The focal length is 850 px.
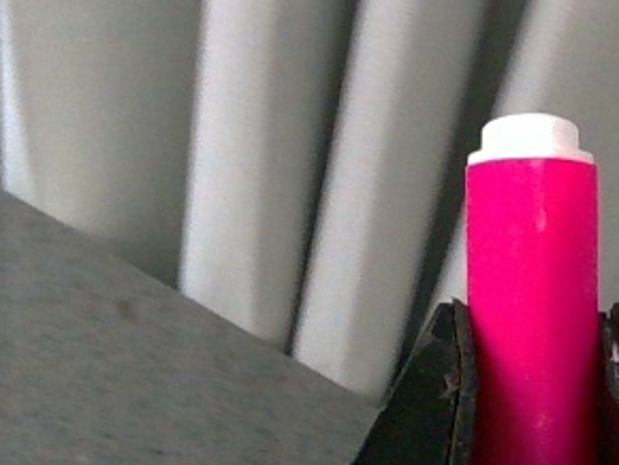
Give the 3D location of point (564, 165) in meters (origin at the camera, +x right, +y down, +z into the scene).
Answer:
(0.028, -0.007, 0.091)

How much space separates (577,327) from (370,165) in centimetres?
24.7

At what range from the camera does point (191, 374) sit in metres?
0.42

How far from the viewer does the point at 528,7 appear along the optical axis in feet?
0.89

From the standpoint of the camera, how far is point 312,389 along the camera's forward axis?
42.5cm

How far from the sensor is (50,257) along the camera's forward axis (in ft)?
1.54

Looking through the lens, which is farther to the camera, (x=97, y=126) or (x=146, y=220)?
(x=146, y=220)

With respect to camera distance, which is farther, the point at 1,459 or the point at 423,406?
the point at 1,459

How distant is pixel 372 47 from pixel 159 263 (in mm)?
243

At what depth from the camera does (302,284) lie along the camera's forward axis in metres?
0.43

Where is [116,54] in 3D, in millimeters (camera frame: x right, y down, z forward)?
(-91, -86, 417)

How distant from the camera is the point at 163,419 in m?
0.41

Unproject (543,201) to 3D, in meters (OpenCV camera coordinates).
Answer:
(0.025, -0.003, 0.090)

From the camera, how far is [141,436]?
39.7 cm

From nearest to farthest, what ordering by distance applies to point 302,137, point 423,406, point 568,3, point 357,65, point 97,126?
point 423,406 → point 568,3 → point 357,65 → point 302,137 → point 97,126

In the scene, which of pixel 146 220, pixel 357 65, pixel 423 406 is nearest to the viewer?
pixel 423 406

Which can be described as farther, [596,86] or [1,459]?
[1,459]

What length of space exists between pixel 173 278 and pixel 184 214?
1.75 inches

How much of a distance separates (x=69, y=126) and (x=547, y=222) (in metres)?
0.40

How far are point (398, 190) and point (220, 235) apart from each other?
10.7cm

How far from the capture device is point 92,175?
0.47 meters

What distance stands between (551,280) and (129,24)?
350 millimetres

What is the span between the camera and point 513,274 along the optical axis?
0.297ft
